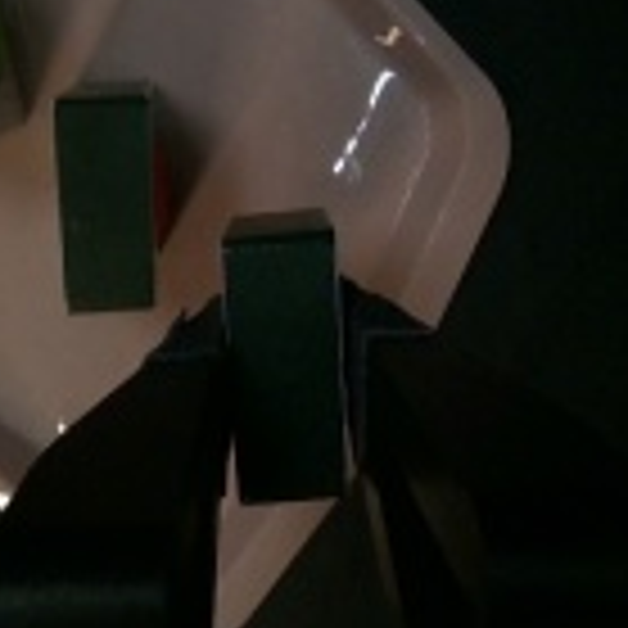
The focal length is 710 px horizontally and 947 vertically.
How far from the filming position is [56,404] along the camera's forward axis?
0.191m

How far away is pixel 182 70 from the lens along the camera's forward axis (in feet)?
0.581

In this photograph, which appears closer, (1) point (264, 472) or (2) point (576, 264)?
(1) point (264, 472)

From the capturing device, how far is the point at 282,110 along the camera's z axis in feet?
0.600

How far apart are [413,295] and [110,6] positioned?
0.095 meters

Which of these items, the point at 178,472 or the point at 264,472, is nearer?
the point at 178,472

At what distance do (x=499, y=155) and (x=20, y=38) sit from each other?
4.81 inches

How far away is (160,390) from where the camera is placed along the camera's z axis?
0.335 ft

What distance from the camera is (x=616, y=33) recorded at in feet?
0.633

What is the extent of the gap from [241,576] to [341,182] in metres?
0.085

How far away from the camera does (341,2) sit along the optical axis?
0.176 meters

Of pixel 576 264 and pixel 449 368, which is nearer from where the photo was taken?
pixel 449 368

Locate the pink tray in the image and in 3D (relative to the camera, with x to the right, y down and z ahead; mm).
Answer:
[345,6], at (8, -58, 176)

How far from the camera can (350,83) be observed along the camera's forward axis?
0.184 meters

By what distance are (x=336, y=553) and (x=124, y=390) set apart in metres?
0.124

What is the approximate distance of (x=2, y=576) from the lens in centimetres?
7.0

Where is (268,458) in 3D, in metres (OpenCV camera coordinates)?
(-0.008, 0.019, 0.126)

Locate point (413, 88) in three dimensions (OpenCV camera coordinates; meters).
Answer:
(0.026, -0.044, 0.184)
